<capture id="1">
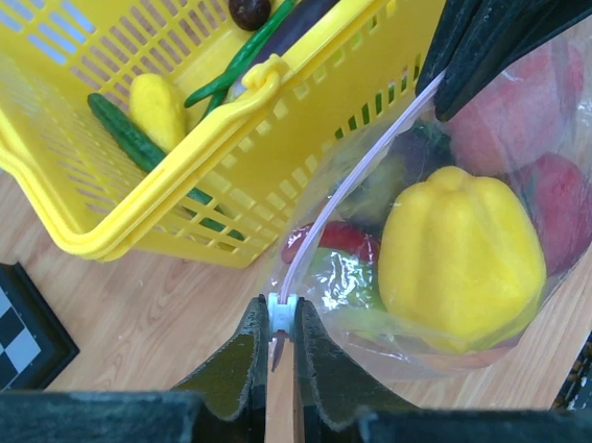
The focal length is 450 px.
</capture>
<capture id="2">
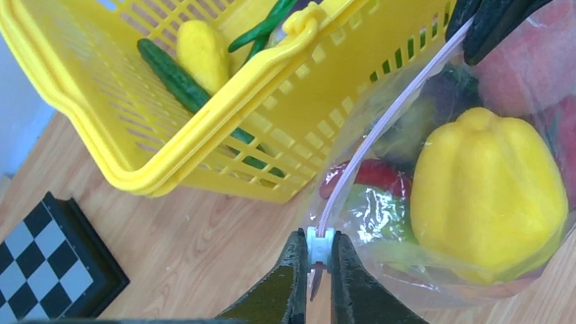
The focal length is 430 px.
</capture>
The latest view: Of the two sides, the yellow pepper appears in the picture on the right.
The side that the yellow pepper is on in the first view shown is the right.
